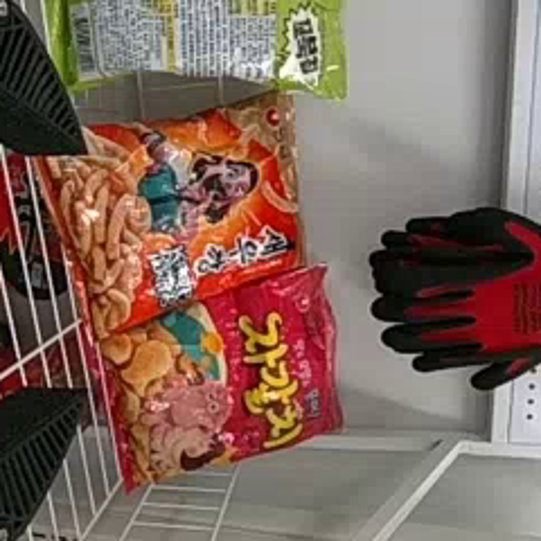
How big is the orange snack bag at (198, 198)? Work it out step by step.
Physical span ~ 19.9 cm
Endpoints: (65, 243), (294, 167)
Span in the image = sqrt((294 - 65)**2 + (243 - 167)**2) = 241 px
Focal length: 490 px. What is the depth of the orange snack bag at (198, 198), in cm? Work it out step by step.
Depth = focal length * physical span / span in the image = 490 * 19.9 / 241 = 40.5 cm
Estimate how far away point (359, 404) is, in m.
0.518
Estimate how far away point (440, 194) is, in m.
0.450
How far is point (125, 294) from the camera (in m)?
0.381
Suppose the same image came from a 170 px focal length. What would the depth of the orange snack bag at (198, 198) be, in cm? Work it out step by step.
Depth = focal length * physical span / span in the image = 170 * 19.9 / 241 = 14.0 cm
